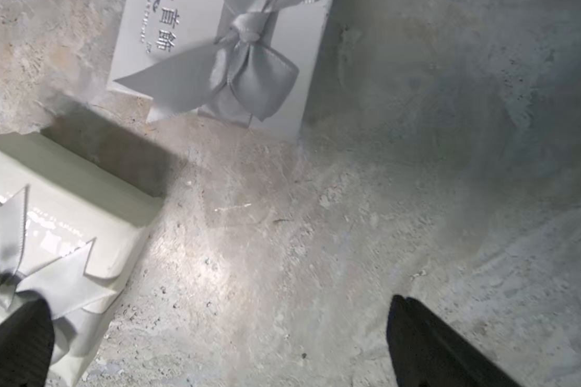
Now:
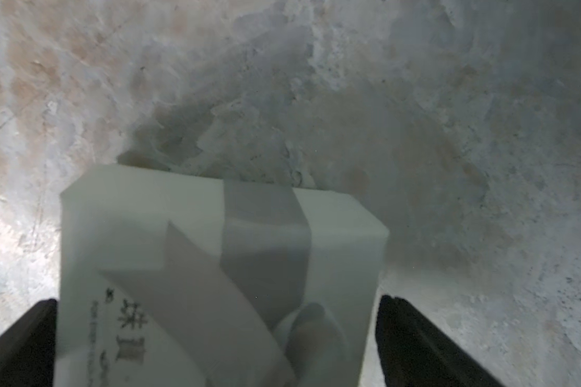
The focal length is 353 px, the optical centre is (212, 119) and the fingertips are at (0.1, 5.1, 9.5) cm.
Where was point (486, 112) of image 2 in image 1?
out of view
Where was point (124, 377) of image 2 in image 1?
out of view
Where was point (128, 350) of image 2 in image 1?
out of view
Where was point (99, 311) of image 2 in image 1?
out of view
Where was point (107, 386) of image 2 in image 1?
[159, 2]
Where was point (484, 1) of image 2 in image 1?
out of view
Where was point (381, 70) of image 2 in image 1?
out of view
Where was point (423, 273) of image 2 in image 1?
[392, 40]
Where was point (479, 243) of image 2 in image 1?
[441, 19]
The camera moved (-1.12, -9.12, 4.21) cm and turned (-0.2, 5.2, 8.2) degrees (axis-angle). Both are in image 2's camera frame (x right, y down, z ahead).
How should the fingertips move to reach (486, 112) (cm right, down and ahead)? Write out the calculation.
In image 1: out of view, so can't triangulate
Estimated depth ≈ 11.2 cm
Right of the camera = (x - centre x) × depth / focal length = (486 - 212) × 11.2 / 353 = 8.7 cm
Down from the camera = (y - centre y) × depth / focal length = (112 - 119) × 11.2 / 353 = -0.2 cm
From the fingertips = (right, down, depth) - fingertips = (8.7, -0.2, 11.2) - (0.1, 5.1, 9.5) = (8.6, -5.3, 1.7) cm
Would the fingertips close on that exact spot? no
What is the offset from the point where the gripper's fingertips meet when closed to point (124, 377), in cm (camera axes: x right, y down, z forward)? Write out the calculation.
In image 1: out of view, so can't triangulate
Estimated depth ≈ 8.4 cm
Right of the camera ≈ -2.1 cm
Down from the camera ≈ 5.8 cm
From the fingertips = (right, down, depth) - fingertips = (-2.1, 5.8, 8.4) - (0.1, 5.1, 9.5) = (-2.2, 0.7, -1.1) cm
Would the fingertips close on that exact spot? maybe
